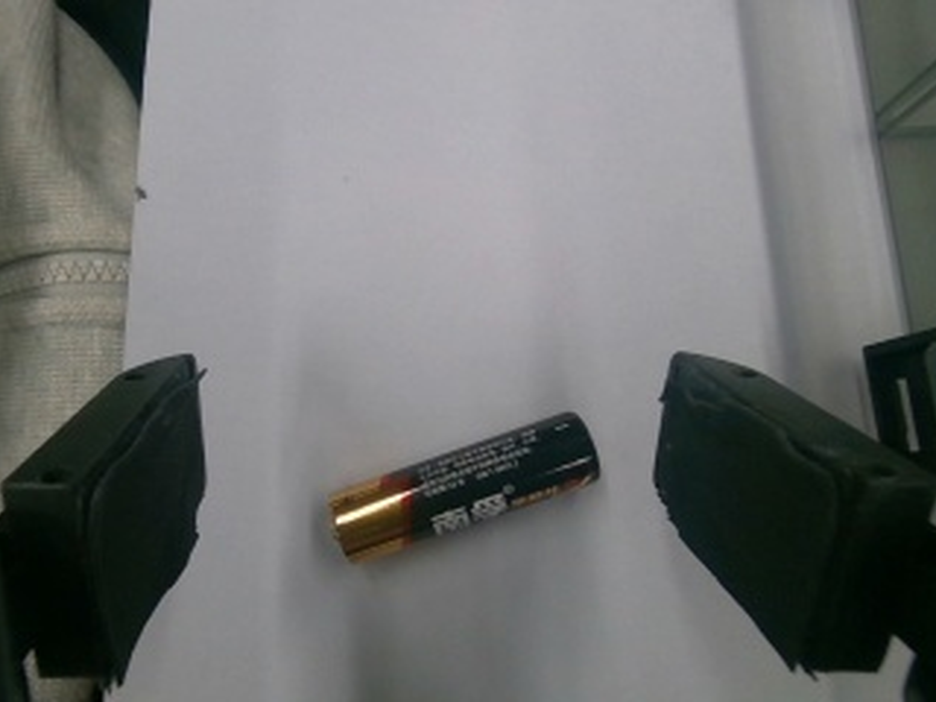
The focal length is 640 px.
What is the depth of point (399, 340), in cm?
13.3
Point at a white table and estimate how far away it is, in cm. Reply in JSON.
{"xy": [416, 176], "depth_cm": 13.9}
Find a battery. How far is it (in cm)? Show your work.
Location: (466, 487)
Opposite edges: (335, 531), (592, 442)
Size in pixels = √((592 − 335)² + (531 − 442)²) = 272 px
Real size ≈ 4.8 cm
Depth = focal length × real size ÷ size in pixels = 640 × 4.8 ÷ 272 = 11.3 cm
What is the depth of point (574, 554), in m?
0.122
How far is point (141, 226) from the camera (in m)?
0.143
